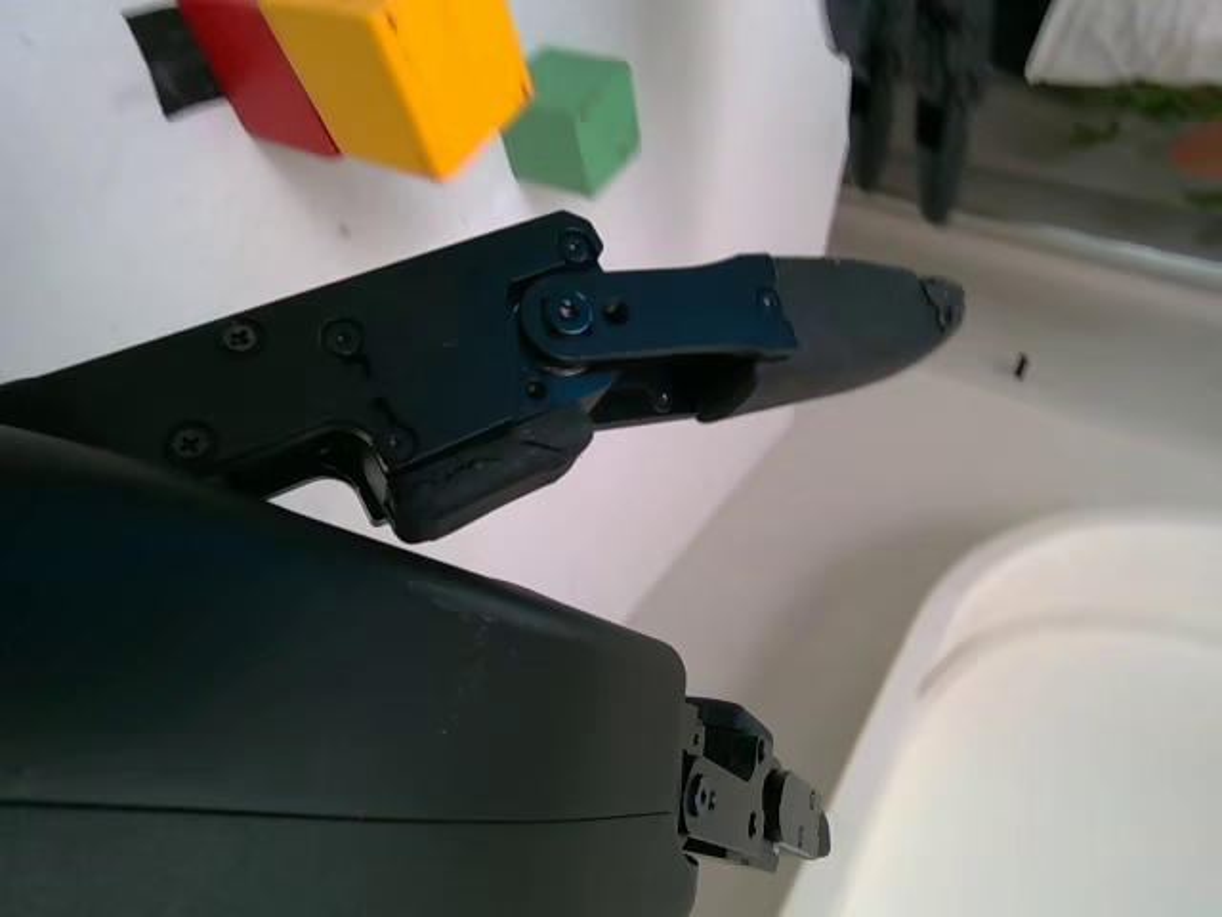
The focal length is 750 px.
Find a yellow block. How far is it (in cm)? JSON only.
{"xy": [413, 81], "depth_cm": 19.1}
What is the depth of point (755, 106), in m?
0.58
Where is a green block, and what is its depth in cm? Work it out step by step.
Pixel: (575, 138)
Endpoints: (561, 186), (590, 56)
Apparent size = sqrt((590 - 561)^2 + (186 - 56)^2) = 133 px
True size ≈ 6.0 cm
Depth = focal length * true size / apparent size = 750 * 6.0 / 133 = 33.8 cm
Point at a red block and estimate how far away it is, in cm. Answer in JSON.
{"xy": [256, 77], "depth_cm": 22.6}
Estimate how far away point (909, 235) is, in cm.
227.9
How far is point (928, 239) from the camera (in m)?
2.28
